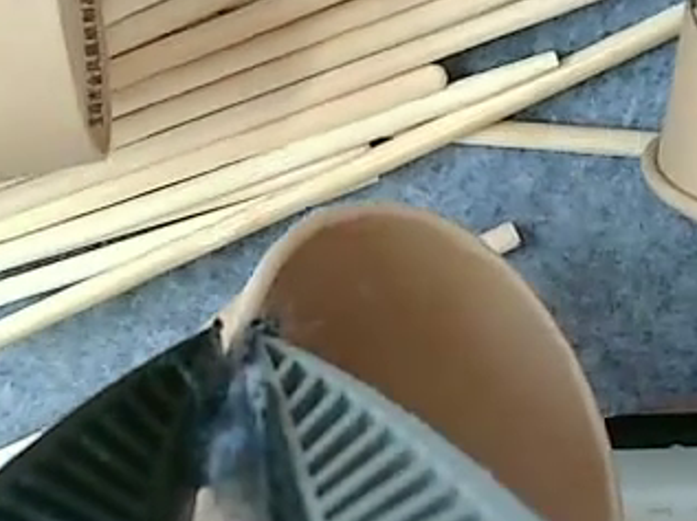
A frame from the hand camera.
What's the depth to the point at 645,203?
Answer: Somewhere near 214 mm.
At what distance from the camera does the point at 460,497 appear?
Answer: That's 103 mm.
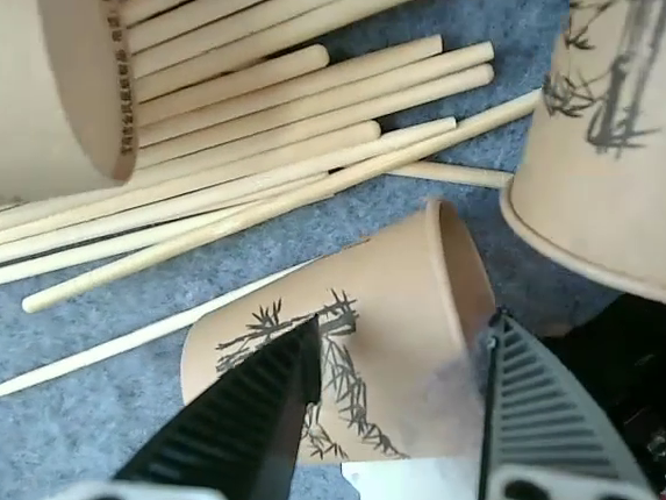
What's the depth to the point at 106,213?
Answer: Somewhere near 169 mm.
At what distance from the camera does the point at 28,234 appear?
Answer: That's 174 mm.
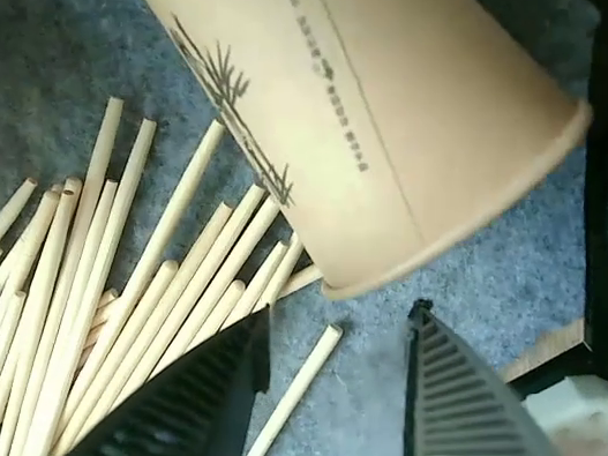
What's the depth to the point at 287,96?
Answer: Somewhere near 104 mm.
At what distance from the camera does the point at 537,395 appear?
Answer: That's 180 mm.
